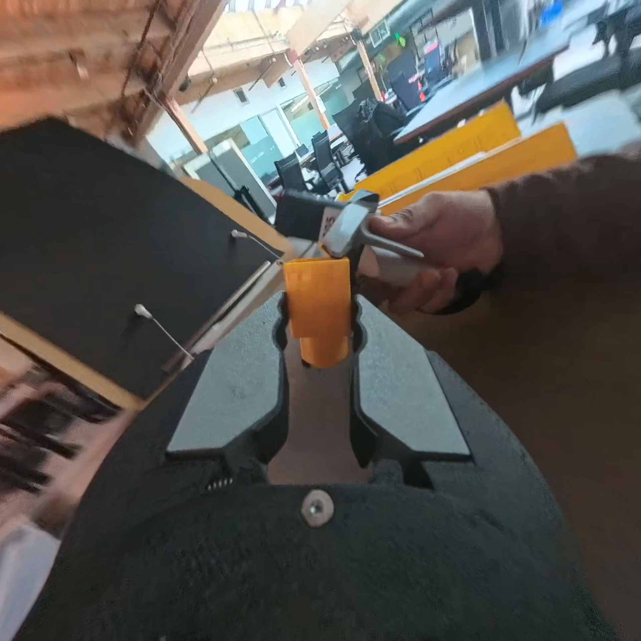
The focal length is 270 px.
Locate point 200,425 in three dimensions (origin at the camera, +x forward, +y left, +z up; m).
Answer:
(0.069, 0.031, -0.027)

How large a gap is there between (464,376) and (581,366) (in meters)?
0.07

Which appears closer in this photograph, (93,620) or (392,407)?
(93,620)

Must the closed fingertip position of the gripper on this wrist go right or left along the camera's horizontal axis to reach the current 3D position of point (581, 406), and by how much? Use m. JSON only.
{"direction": "right", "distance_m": 0.163}

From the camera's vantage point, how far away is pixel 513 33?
2.28 meters

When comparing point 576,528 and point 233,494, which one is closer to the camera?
point 233,494

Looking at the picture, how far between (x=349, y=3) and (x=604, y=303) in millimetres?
7202

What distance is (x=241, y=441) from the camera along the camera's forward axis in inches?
2.57

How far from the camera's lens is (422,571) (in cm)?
4.3

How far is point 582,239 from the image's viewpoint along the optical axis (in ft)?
0.68

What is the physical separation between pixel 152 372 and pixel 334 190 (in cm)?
457.4

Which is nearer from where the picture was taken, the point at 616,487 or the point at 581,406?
the point at 616,487

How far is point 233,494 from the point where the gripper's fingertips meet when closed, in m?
0.11

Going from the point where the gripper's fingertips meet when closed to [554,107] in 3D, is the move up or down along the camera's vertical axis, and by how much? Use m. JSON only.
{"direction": "up", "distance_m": 1.161}

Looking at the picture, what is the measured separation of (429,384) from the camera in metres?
0.08

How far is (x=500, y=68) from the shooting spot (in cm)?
146.2

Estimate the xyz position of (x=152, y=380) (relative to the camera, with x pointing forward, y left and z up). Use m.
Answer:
(0.292, 0.182, -0.065)

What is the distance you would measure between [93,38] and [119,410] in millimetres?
4649

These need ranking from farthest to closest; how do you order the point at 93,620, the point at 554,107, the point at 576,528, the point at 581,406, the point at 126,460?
the point at 554,107 → the point at 581,406 → the point at 576,528 → the point at 126,460 → the point at 93,620

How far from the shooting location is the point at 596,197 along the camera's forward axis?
19.6cm

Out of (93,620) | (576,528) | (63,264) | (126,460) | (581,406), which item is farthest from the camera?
(63,264)

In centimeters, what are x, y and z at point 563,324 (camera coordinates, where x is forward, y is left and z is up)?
(21.2, -19.1, -0.3)

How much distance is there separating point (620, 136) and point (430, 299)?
406mm

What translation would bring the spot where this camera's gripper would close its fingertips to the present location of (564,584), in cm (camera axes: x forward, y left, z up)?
(-10.8, -4.0, -5.8)

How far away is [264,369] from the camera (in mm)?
86

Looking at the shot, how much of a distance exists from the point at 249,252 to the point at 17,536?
369mm

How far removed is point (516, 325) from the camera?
0.23 m
